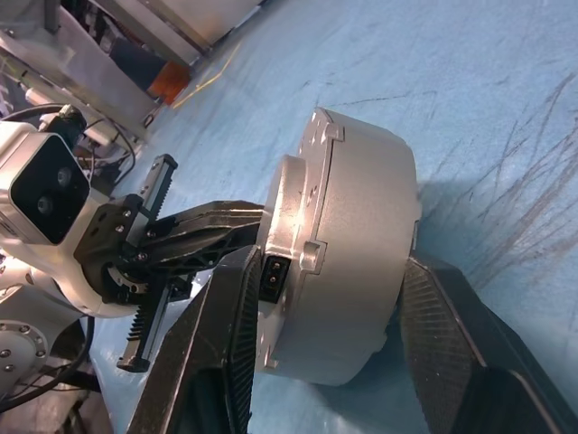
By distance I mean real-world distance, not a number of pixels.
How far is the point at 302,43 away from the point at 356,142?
1.155ft

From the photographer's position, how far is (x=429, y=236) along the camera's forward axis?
14.4 centimetres

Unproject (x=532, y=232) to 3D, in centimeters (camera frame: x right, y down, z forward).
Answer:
(8.0, 0.5, 11.3)

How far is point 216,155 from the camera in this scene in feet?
1.427

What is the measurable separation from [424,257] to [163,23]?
1.032 meters

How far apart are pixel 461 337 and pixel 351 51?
0.919ft

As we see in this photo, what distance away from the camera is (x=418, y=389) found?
0.253 ft

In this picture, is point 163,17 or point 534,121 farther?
point 163,17

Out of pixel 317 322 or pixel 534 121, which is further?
pixel 534 121

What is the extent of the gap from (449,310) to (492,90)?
130 millimetres

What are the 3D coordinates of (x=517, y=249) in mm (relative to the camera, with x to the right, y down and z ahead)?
(76, 10, 114)

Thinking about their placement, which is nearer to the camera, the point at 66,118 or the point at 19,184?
the point at 19,184

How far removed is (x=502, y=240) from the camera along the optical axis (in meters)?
0.119

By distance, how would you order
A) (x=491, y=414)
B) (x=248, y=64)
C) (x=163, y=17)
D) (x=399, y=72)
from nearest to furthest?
1. (x=491, y=414)
2. (x=399, y=72)
3. (x=248, y=64)
4. (x=163, y=17)

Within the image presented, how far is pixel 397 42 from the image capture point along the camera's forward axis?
9.44 inches

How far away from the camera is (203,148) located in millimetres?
511

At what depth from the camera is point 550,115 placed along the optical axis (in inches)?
5.08

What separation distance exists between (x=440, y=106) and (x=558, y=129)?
0.201ft

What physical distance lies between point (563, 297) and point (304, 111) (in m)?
0.244

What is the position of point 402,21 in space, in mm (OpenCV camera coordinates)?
(83, -139, 250)

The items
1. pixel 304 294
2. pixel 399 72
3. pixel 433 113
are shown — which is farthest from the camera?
pixel 399 72

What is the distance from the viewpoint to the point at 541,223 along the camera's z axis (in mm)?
113

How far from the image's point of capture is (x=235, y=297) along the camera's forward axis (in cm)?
7.1
